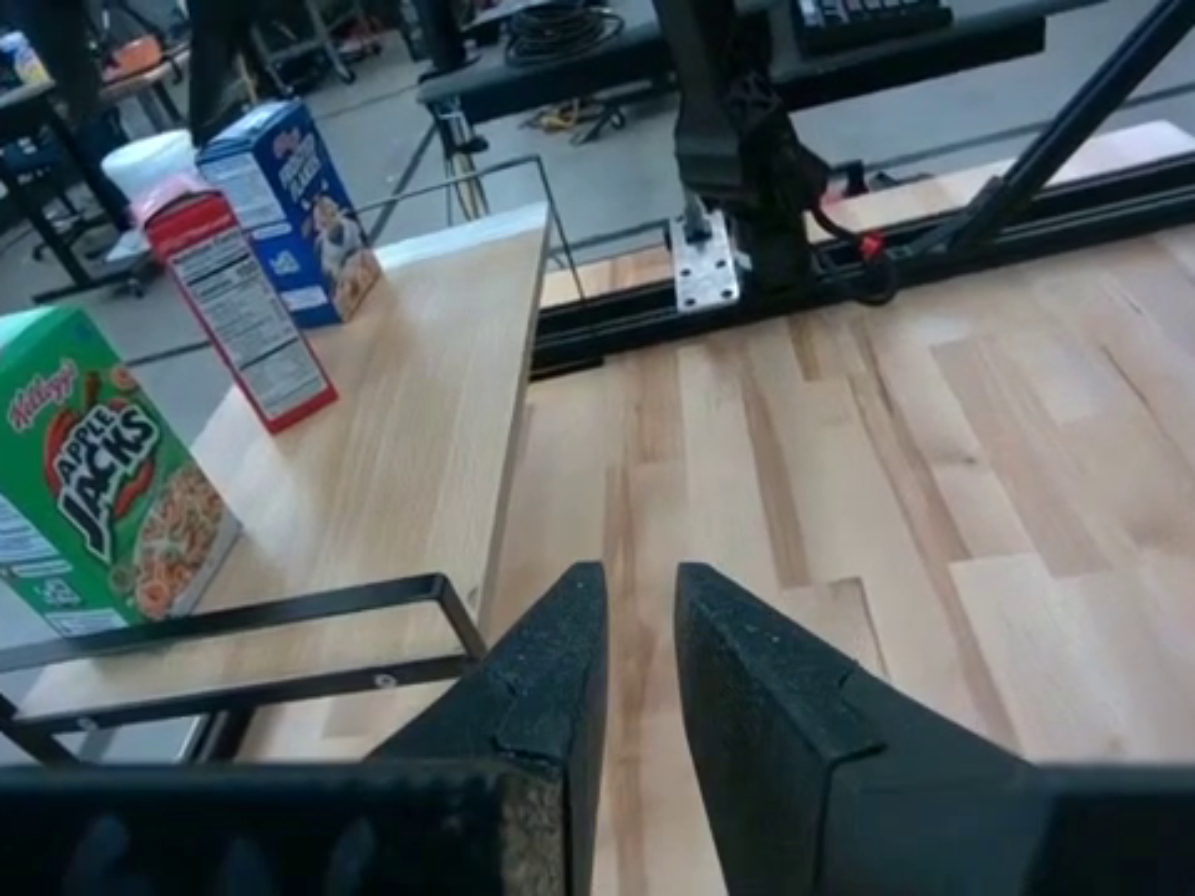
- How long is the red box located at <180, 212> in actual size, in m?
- around 0.133 meters
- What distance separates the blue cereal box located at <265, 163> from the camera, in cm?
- around 46.0 centimeters
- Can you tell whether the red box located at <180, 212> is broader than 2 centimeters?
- yes
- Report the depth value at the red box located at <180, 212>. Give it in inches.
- around 14.5 inches
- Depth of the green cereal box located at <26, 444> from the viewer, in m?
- around 0.274 meters
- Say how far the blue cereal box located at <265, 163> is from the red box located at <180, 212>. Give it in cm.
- around 10.8 centimeters
